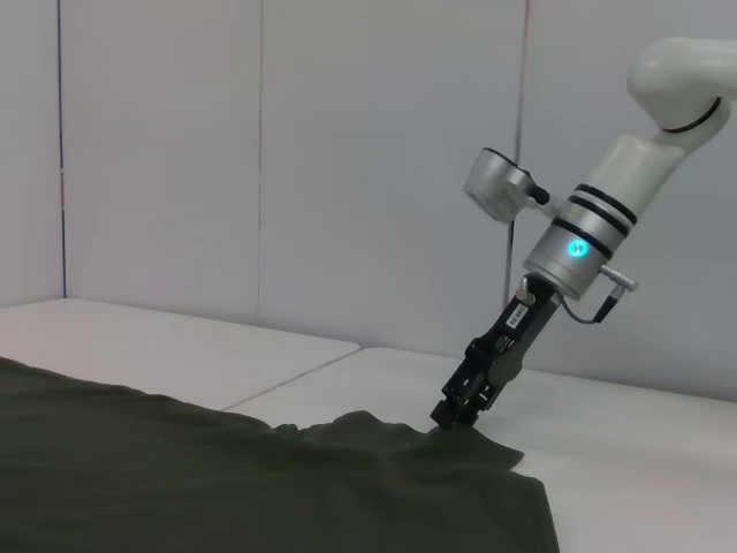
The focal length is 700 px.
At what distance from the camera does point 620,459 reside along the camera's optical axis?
0.596m

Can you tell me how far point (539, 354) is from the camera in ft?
2.806

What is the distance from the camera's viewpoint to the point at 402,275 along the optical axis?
0.919 m

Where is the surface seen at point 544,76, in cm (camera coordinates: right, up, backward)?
(20.9, 23.3, -80.5)

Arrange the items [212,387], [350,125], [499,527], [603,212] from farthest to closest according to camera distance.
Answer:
[350,125] → [212,387] → [603,212] → [499,527]

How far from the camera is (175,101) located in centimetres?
102.7

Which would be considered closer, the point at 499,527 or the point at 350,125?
the point at 499,527

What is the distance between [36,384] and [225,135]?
447 millimetres

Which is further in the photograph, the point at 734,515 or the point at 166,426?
the point at 166,426

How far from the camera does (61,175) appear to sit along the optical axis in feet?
3.699

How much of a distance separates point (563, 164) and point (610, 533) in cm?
46.1

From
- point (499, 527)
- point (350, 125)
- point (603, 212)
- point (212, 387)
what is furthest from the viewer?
point (350, 125)

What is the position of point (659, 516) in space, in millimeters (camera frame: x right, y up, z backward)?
(209, -165, -495)

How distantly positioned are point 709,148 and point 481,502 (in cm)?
48.6

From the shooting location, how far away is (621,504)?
514 millimetres

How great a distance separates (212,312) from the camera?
41.74 inches

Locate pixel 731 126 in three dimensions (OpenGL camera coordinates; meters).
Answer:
(0.385, 0.160, -0.735)

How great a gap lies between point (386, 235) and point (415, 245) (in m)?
0.042

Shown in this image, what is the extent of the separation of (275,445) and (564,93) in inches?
20.19

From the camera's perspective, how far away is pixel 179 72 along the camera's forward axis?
1.016 m

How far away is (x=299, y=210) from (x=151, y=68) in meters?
0.314

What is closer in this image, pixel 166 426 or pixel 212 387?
pixel 166 426

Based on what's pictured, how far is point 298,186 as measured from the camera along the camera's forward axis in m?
0.964
